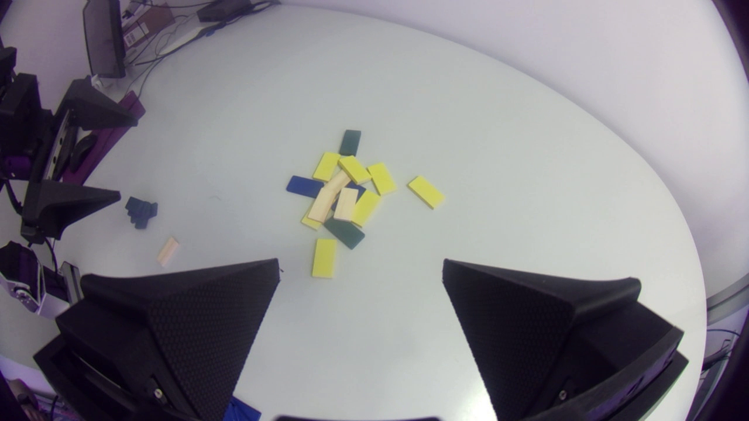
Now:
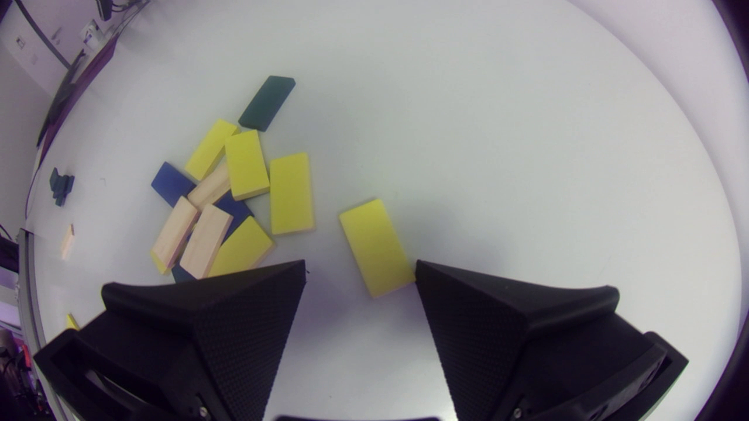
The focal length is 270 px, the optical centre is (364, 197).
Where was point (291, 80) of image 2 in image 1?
[359, 132]
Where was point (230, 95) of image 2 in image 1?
[323, 140]
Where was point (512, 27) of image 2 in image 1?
[456, 90]
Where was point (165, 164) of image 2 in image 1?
[293, 176]
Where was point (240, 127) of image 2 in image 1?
[340, 155]
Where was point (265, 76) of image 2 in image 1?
[343, 130]
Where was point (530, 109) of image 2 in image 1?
[469, 132]
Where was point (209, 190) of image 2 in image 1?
[337, 183]
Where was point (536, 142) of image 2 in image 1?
[474, 146]
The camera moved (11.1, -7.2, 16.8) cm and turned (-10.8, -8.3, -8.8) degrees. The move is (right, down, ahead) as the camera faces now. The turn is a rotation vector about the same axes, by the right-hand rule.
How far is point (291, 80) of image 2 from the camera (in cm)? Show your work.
Same point in image 1: (359, 132)
Lens distortion: too large to triangulate
Depth by eye: about 16.0 cm
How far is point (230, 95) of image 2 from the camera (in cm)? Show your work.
Same point in image 1: (323, 140)
Lens distortion: too large to triangulate
Depth by eye: about 16.9 cm
